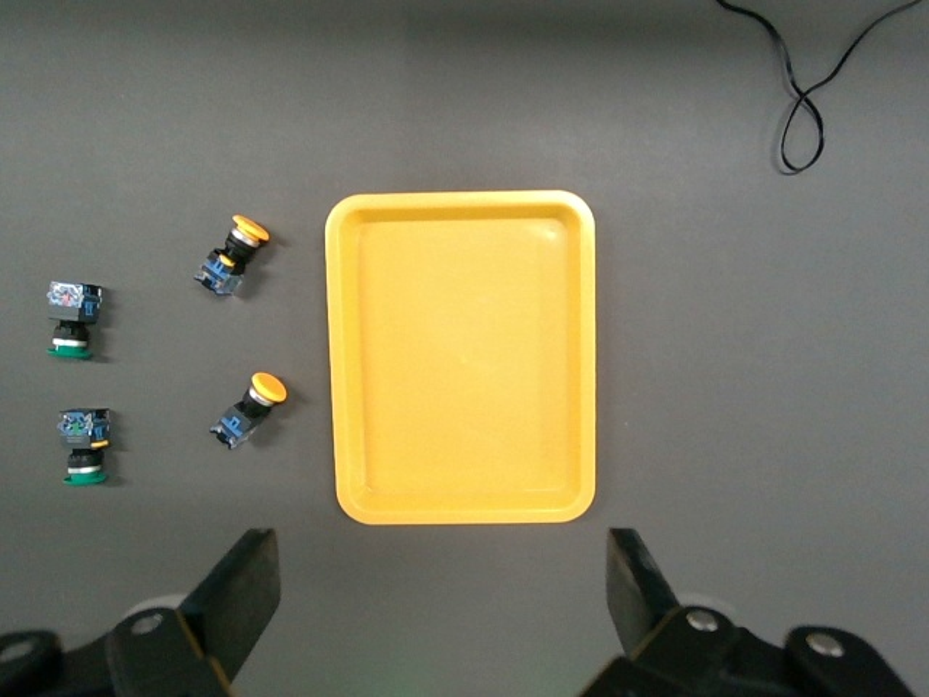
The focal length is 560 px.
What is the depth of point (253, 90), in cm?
57.2
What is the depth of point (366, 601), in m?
0.619
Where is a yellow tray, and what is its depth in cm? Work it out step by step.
Location: (465, 357)
Endpoints: (459, 193), (464, 523)
Span in the image = √((464 - 459)² + (523 - 193)²) = 330 px
Real span ≈ 33.2 cm
Distance from the camera = focal length × real span / span in the image = 560 × 33.2 / 330 = 56.3 cm
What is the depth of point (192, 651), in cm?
9.4
